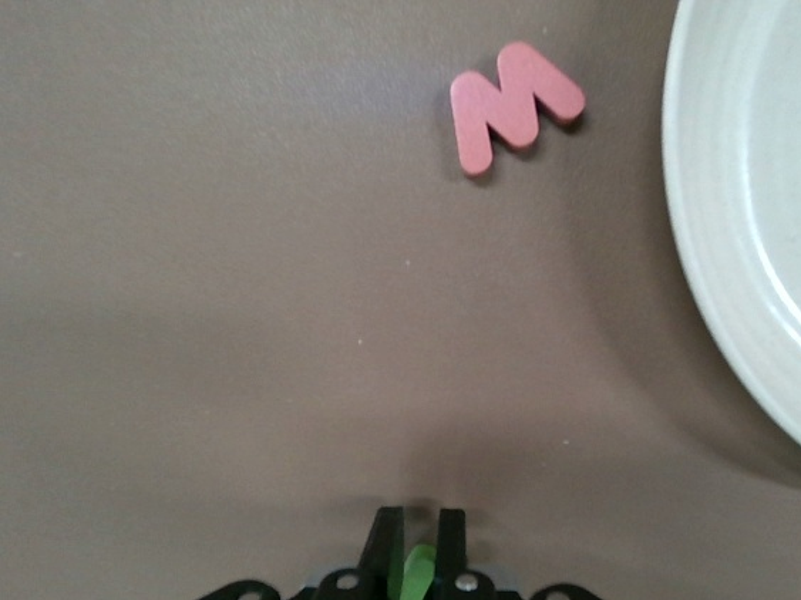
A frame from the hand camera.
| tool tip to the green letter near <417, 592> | 1.5 cm |
